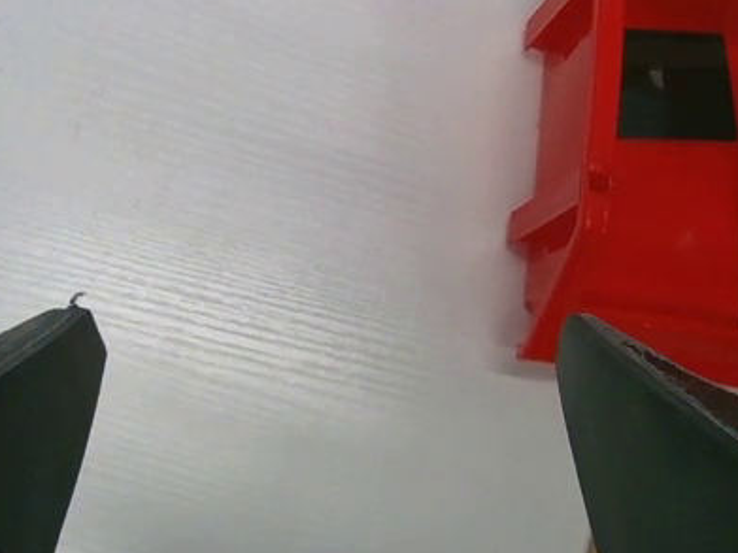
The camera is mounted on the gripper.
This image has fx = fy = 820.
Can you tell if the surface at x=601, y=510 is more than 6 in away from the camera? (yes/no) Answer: No
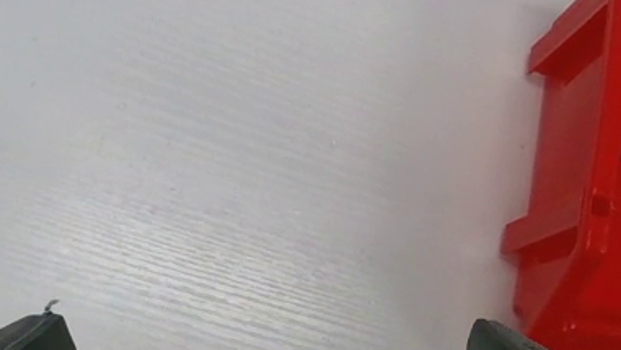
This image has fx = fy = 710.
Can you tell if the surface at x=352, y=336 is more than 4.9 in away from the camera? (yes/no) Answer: Yes
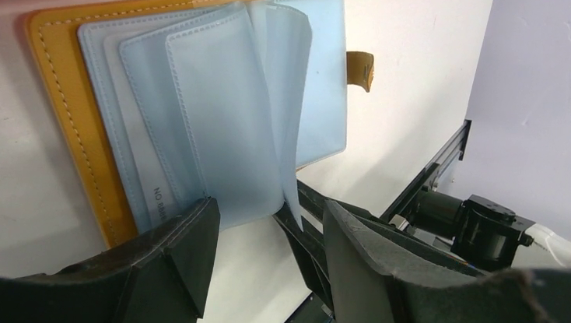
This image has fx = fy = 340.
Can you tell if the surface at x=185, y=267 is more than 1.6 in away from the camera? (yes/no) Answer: Yes
